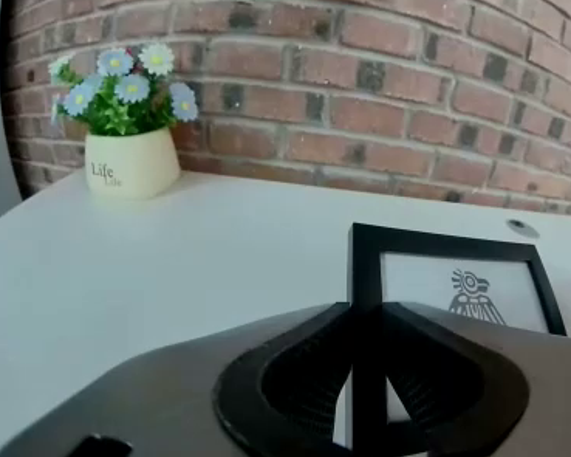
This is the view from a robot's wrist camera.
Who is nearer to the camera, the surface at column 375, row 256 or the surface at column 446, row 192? the surface at column 375, row 256
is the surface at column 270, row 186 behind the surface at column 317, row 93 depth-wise yes
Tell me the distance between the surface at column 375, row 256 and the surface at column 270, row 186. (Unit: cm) 24.9cm
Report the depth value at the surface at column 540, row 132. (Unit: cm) 22.7cm
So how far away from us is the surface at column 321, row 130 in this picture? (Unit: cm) 32.1cm
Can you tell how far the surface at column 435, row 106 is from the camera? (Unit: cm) 26.1cm
